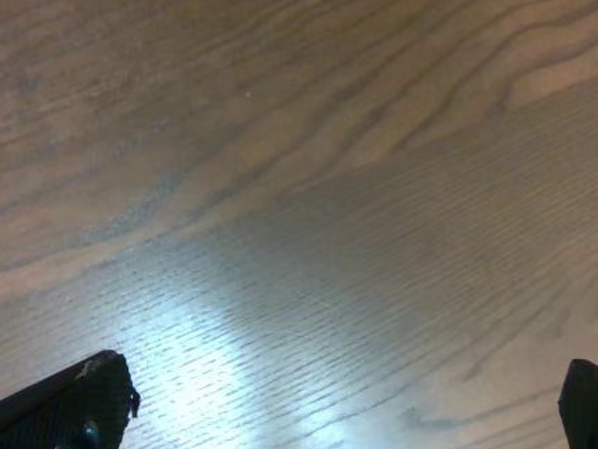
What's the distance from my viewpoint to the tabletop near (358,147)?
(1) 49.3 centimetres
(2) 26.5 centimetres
2
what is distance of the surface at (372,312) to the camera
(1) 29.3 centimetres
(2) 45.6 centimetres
1
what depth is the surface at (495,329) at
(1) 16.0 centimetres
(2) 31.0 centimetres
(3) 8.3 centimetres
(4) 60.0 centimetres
2
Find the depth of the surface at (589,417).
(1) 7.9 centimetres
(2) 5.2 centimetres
1
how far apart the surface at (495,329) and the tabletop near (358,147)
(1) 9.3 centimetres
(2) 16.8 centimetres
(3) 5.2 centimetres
2
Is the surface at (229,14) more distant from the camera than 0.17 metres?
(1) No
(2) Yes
2
